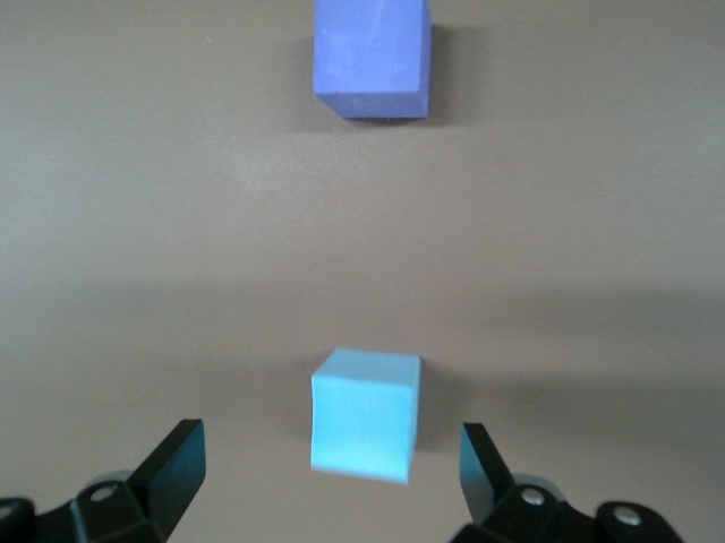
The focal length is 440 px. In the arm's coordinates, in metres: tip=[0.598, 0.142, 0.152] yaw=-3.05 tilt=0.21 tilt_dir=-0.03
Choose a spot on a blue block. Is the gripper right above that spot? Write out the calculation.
Blue block: at (364, 390)
Where the gripper would land: (394, 336)
Gap right in the image ≈ -0.009 m
Gap up in the image ≈ -0.017 m
Image right, in the arm's axes = (cos(yaw), sin(yaw)) = (cos(-3.05), sin(-3.05)) = (-0.996, -0.091)
Image up, in the arm's axes = (-sin(yaw), cos(yaw)) = (0.091, -0.996)
Move = gap right × image right + gap up × image up = -0.009 × (-0.996, -0.091) + (-0.017) × (0.091, -0.996) = (0.007, 0.018) m
Target = tip + move = (0.598, 0.142) + (0.007, 0.018) = (0.605, 0.160) m
Length of the move = √(0.007² + 0.018²) = 0.019 m
Lined up (within 0.02 m)? 0.019 < 0.02, so yes
